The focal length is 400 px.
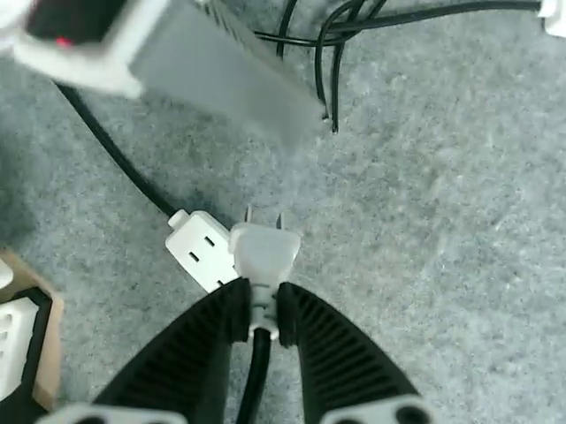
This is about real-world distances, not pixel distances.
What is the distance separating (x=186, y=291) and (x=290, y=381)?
8.1 cm

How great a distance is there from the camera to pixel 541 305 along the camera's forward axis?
0.240m

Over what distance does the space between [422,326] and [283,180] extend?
119mm

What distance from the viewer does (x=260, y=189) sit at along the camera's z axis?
233 mm

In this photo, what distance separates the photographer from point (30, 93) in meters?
0.226

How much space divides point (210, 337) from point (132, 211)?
0.155 meters

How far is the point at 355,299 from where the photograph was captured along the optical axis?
236 millimetres

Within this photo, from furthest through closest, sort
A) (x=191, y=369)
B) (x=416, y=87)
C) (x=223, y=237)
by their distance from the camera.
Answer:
(x=416, y=87) > (x=223, y=237) > (x=191, y=369)

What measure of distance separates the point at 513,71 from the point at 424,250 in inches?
4.64

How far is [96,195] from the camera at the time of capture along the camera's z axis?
229mm

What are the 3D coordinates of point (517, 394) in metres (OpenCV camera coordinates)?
(0.135, 0.110, 0.241)

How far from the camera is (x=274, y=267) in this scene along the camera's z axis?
12.8 centimetres

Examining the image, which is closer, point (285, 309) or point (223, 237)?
point (285, 309)

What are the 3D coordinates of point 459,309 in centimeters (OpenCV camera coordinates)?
(9.8, 5.8, 23.7)

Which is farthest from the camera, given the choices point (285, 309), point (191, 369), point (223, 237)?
point (223, 237)

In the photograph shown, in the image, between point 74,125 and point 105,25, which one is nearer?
point 105,25

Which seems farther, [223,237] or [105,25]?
[223,237]

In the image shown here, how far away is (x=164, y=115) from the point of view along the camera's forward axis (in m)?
0.229

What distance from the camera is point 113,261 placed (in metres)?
0.230

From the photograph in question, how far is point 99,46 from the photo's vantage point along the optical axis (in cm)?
9.1

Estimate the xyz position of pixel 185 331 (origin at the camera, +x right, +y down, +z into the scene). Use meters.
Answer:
(-0.026, 0.029, 0.096)

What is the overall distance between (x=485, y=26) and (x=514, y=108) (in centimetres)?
5.1

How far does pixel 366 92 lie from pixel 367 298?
0.121 meters
